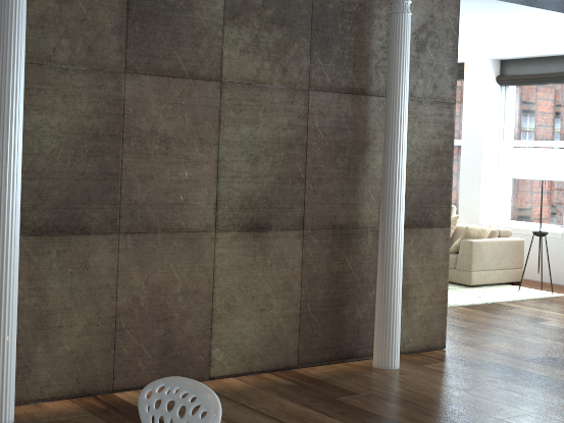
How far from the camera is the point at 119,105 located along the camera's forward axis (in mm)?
5547

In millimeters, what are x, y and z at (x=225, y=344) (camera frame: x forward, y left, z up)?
(6174, 382, -895)

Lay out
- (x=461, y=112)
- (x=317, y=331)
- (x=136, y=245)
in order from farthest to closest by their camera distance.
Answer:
(x=461, y=112) > (x=317, y=331) > (x=136, y=245)

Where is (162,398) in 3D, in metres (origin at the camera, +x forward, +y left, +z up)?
(2.79, 0.37, -0.57)

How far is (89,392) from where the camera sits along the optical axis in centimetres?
558

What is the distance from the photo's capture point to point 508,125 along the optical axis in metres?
12.9

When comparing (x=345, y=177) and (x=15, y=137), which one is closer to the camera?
(x=15, y=137)

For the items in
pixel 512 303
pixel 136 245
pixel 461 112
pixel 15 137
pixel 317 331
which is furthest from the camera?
pixel 461 112

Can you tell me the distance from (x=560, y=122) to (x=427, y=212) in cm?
568

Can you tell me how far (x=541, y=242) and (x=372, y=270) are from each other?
187 inches

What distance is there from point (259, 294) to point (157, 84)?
164 centimetres

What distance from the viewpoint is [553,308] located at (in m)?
9.92

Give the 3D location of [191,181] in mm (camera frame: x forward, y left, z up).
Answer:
(5905, 595, 194)

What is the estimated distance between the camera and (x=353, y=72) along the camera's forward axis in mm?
6690

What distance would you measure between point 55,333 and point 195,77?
1.85m

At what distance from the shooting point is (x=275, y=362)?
254 inches

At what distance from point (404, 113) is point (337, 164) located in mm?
614

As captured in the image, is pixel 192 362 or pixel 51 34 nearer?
pixel 51 34

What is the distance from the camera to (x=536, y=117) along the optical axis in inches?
492

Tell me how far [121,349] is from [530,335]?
13.6 ft

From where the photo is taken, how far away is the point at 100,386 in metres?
5.62

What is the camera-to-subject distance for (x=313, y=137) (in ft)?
21.3
